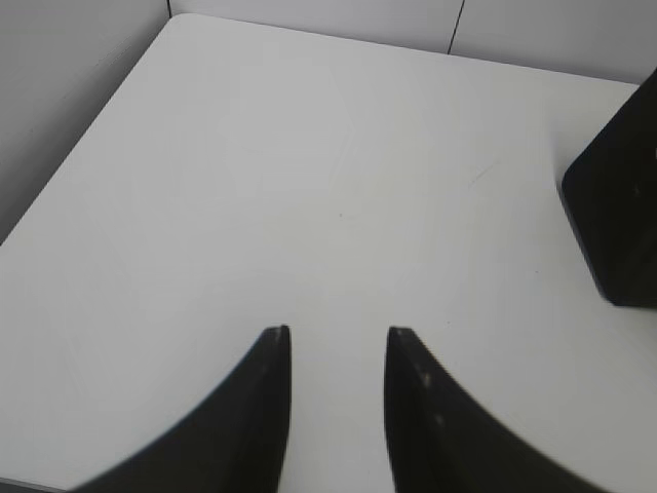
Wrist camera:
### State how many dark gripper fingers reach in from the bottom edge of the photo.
Two dark gripper fingers reach in from the bottom edge.

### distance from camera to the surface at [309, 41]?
26.4 in

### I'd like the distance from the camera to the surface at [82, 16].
20.5 in

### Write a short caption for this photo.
Gripper over a white tabletop

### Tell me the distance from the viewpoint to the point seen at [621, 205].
16.2 in

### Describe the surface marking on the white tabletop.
It is mostly plain, with a faint grey scuff toward the upper right and a few tiny specks.

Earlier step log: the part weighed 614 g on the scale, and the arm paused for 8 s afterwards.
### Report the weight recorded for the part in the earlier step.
The part's recorded weight was 614 g.

